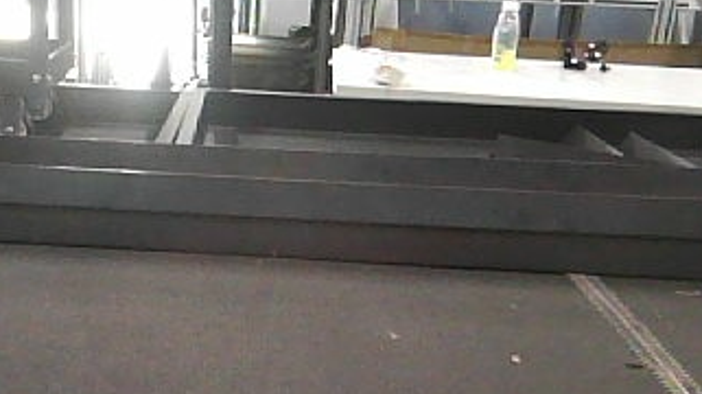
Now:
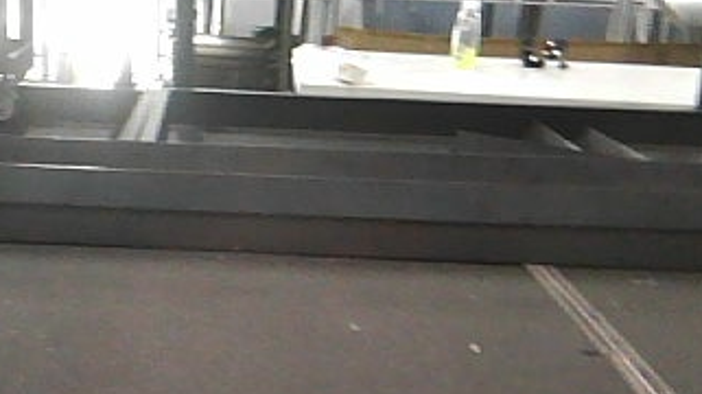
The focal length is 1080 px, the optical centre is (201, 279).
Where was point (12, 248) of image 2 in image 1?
[50, 251]
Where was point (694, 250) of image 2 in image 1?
out of view
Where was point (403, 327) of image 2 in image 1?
[442, 336]
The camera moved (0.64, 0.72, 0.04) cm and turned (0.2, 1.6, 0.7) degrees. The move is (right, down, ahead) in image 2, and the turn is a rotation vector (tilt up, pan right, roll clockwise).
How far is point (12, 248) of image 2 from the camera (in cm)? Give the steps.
Same point in image 1: (50, 251)
Lens distortion: small
Corrected for the turn = (50, 251) rotated by (-0.2, -1.6, -0.7) degrees = (19, 257)
Disparity in y = 257 - 248 = 9 px, too small to triangulate
Depth ≈ 101.9 cm
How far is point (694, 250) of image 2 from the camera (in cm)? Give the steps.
Same point in image 1: out of view, so can't triangulate
Depth ≈ 104.6 cm
